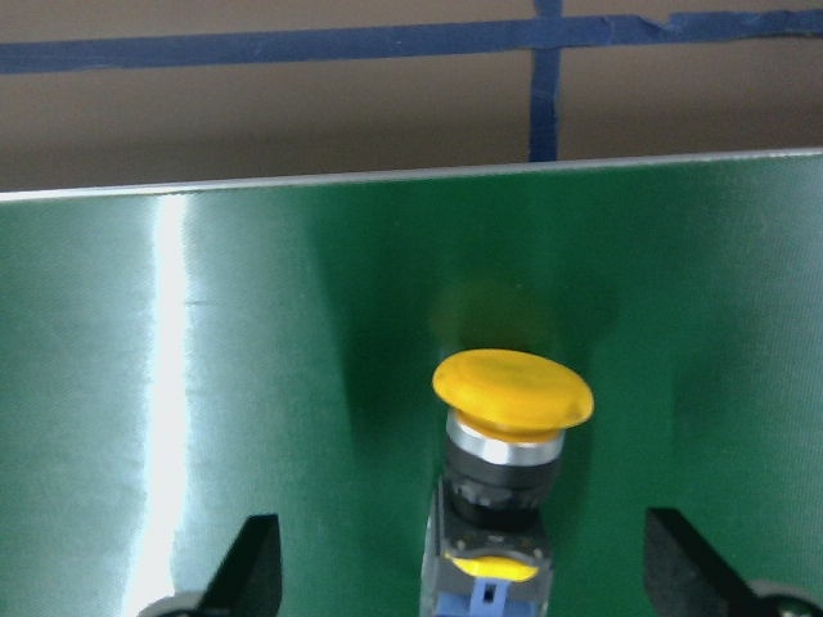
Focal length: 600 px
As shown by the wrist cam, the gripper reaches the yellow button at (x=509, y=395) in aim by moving up.
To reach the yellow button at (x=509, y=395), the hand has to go right.
